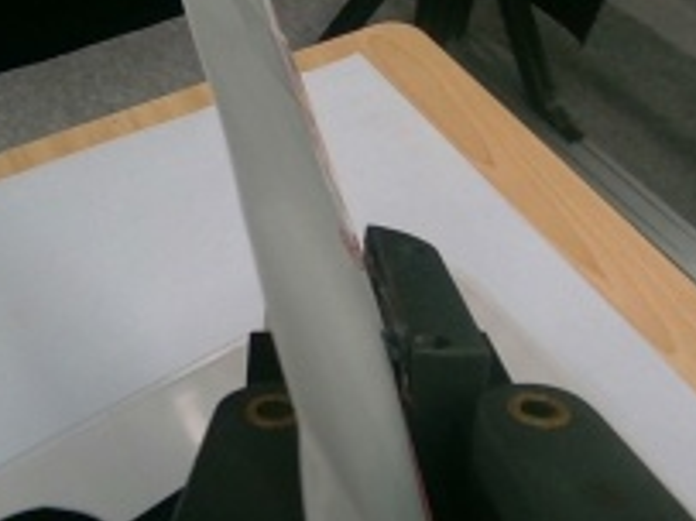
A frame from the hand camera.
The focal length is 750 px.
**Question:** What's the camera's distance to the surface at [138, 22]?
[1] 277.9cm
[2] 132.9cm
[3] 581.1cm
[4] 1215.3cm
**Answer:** [2]

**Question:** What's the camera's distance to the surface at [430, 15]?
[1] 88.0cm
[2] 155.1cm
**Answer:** [2]

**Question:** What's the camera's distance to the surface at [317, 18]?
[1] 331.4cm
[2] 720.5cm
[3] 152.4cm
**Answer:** [3]

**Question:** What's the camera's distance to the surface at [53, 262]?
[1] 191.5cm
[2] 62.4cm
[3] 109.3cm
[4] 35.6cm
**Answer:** [4]

